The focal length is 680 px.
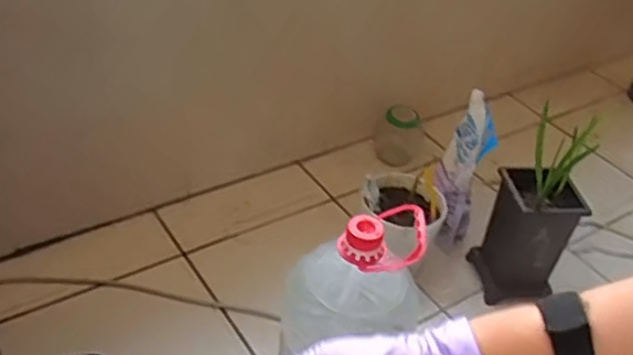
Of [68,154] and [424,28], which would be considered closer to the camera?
[68,154]

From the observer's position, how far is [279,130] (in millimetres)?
1315

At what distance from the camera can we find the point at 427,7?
71.47 inches

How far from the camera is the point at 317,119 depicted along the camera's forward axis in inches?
52.26

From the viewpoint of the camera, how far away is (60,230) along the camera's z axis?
3.838ft

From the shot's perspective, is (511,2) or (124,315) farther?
(511,2)

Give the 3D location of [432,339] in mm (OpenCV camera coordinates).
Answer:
(67, 93, 393)

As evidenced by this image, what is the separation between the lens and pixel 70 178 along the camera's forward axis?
117.8 cm

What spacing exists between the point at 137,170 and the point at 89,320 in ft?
1.12

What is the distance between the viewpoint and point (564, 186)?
3.404ft

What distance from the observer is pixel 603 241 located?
1249mm

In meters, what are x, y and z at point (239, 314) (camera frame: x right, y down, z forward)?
(-0.115, 0.205, 1.015)

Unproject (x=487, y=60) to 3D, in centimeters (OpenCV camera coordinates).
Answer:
(48.9, -33.5, 193.5)

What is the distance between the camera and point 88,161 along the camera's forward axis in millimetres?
1187

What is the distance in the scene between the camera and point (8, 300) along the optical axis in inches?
38.81

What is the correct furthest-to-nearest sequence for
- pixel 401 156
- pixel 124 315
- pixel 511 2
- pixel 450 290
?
pixel 511 2 → pixel 401 156 → pixel 450 290 → pixel 124 315

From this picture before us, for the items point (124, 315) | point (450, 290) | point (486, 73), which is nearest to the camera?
point (124, 315)

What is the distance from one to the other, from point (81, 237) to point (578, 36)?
1335 millimetres

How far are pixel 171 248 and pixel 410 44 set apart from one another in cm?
110.4

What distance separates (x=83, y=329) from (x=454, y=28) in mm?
1303

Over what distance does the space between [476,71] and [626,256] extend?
877mm

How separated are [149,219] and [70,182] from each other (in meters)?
0.16

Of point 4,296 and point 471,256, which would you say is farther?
point 471,256
